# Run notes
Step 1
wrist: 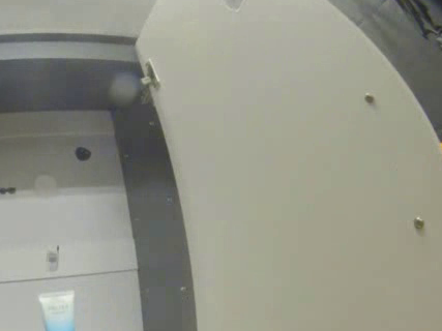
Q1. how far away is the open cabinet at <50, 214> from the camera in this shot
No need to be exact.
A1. 65 cm

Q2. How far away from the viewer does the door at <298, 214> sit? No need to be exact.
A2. 33 cm

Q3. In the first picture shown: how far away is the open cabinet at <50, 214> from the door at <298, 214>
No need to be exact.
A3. 56 cm

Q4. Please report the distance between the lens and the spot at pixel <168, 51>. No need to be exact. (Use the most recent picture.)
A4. 54 cm

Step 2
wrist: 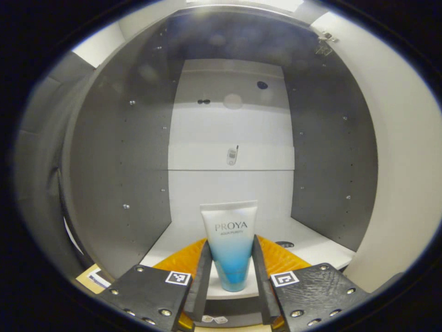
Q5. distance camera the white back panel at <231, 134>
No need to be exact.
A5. 41 cm

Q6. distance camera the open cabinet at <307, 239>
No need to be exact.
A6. 24 cm

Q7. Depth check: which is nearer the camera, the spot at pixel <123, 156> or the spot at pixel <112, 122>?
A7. the spot at pixel <112, 122>

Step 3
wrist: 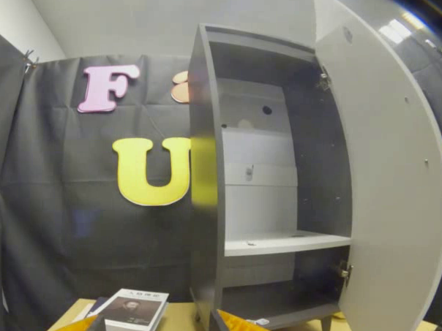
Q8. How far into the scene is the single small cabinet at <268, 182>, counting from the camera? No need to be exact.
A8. 83 cm

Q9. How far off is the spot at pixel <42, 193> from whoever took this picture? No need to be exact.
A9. 76 cm

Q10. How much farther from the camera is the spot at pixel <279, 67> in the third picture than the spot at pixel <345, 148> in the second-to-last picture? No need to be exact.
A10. 55 cm

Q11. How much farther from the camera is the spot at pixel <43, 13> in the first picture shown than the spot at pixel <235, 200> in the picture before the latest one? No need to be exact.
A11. 153 cm

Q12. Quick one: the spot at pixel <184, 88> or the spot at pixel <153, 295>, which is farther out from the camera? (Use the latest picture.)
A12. the spot at pixel <184, 88>

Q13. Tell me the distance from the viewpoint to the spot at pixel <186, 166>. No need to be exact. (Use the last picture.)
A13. 98 cm

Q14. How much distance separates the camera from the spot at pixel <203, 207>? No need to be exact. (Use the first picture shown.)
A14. 46 cm

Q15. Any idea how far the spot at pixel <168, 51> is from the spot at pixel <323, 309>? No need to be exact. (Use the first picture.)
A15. 48 cm

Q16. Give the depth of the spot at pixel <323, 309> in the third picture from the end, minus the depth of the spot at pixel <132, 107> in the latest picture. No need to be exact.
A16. -76 cm

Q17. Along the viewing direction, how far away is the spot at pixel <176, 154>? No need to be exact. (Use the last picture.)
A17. 99 cm

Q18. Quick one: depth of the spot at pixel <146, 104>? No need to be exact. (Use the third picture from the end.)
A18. 64 cm

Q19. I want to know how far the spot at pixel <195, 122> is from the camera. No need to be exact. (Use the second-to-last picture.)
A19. 41 cm

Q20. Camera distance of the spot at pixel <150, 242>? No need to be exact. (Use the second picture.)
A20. 24 cm

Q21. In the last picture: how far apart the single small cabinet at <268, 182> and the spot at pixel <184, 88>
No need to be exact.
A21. 70 cm

